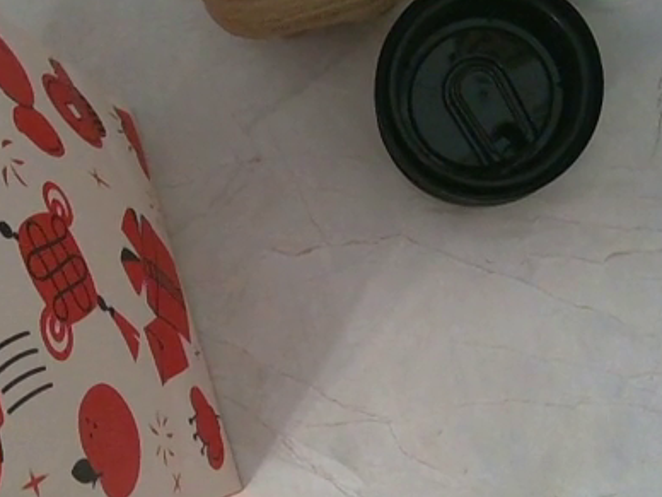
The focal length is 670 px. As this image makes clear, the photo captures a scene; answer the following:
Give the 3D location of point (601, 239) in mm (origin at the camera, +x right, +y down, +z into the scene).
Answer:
(118, -3, 289)

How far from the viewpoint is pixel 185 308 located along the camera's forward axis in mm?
318

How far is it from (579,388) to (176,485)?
171 mm

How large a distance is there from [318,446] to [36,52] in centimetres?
20.7

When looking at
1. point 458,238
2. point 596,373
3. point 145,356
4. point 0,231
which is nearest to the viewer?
point 0,231

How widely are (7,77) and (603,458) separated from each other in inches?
10.75

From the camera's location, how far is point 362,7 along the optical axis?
293 mm

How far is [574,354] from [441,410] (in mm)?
63

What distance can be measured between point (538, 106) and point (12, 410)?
0.753 feet

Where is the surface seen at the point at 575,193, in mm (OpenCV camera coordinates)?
(108, -24, 296)

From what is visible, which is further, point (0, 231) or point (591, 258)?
point (591, 258)

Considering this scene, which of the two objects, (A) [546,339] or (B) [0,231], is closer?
(B) [0,231]

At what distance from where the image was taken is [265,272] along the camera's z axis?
329 millimetres

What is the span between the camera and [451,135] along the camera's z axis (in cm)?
28.9

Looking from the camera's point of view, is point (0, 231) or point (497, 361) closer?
point (0, 231)

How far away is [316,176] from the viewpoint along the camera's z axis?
331 millimetres

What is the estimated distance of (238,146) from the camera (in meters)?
0.347

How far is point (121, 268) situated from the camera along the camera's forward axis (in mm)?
260

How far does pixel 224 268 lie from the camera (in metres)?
0.335

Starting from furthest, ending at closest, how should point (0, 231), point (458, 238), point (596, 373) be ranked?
point (458, 238), point (596, 373), point (0, 231)

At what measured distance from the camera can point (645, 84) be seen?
0.297 meters

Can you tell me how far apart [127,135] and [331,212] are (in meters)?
0.106

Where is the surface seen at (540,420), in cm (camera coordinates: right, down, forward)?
(9.0, 7.4, 28.1)
